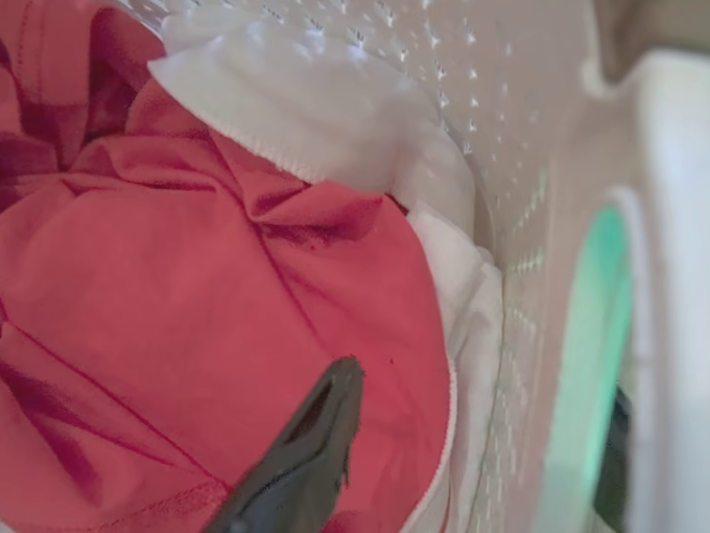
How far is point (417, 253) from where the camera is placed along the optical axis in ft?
0.504

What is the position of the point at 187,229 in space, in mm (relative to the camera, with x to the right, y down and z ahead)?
(-50, -11, 173)

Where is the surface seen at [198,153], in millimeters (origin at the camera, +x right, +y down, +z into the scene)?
(-50, -37, 183)

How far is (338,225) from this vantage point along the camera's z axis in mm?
168

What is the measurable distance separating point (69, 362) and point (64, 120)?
7.9 centimetres

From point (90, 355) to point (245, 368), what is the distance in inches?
1.88

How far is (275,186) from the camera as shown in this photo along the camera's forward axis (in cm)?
17.2

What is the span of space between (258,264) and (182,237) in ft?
0.080

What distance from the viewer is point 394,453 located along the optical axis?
143 mm

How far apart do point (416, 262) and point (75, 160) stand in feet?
0.400

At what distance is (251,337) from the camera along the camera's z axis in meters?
0.164

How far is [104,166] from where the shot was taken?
0.626 feet

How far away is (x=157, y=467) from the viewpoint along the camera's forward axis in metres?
0.163

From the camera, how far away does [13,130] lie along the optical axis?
0.184m

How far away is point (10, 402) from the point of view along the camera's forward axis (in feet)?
0.545

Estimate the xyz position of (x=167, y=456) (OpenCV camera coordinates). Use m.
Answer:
(-0.055, 0.057, 0.166)
